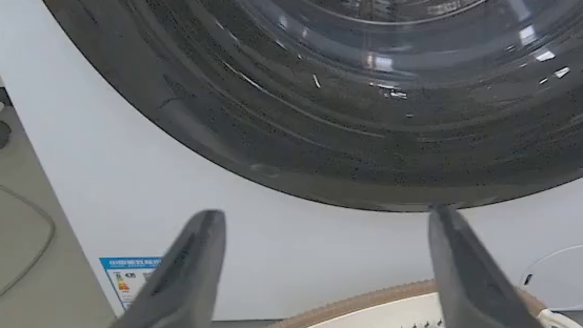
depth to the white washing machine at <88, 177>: 0.45 m
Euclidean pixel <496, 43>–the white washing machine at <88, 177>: 0.34 m
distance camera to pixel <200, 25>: 0.35 m
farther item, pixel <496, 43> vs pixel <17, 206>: pixel <17, 206>
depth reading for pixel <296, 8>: 0.38 m
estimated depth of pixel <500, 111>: 0.35 m
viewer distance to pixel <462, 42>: 0.38 m
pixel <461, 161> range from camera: 0.37 m
